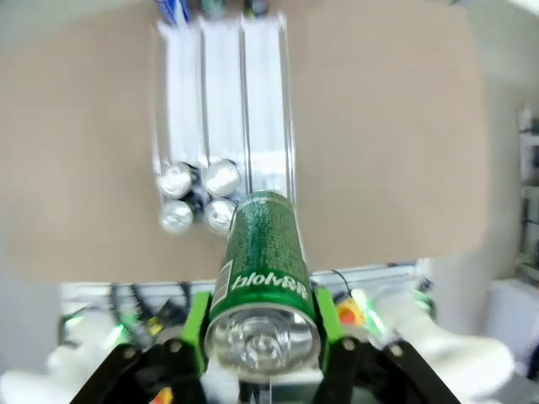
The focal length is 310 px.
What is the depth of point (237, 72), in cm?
52.6
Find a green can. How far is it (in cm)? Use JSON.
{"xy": [263, 336], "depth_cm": 10.8}
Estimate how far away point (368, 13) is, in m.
0.53
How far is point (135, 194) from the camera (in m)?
0.56
